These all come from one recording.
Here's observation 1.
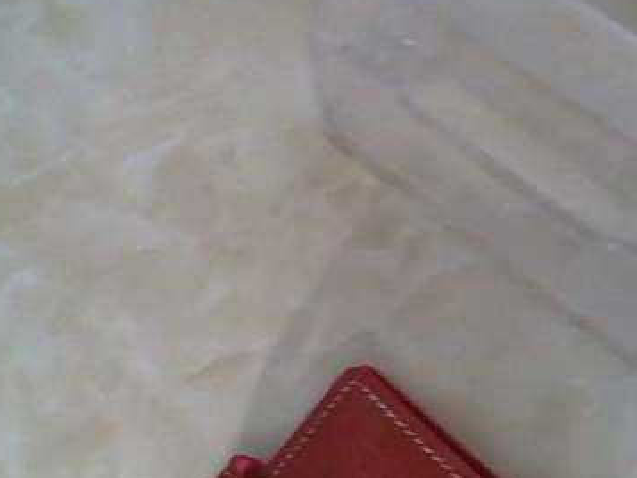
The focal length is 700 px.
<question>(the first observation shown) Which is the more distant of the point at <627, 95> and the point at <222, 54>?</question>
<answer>The point at <222, 54></answer>
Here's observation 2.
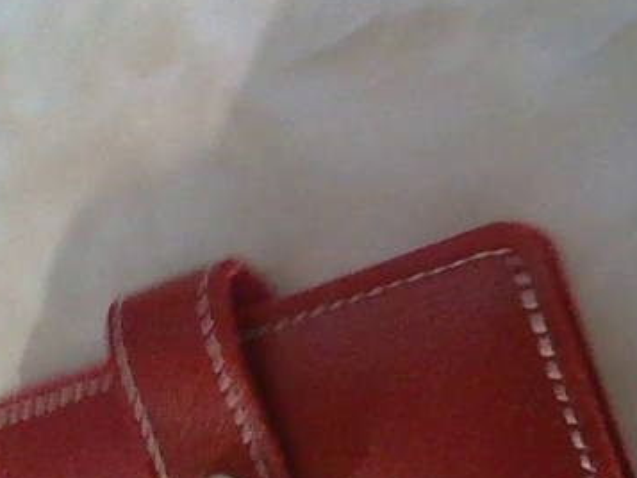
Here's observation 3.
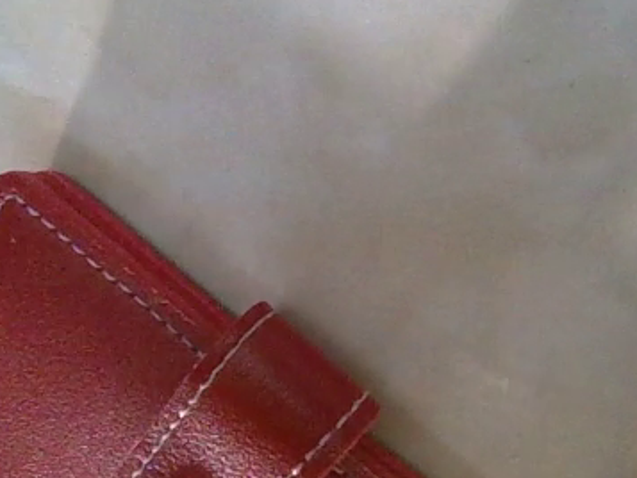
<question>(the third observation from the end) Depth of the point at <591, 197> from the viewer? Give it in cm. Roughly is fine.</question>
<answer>17 cm</answer>
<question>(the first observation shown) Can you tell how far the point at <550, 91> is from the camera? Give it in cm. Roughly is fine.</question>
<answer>17 cm</answer>
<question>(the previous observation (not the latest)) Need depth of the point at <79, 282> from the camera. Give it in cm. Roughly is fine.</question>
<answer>12 cm</answer>
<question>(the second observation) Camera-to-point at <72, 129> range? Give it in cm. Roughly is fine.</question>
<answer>12 cm</answer>
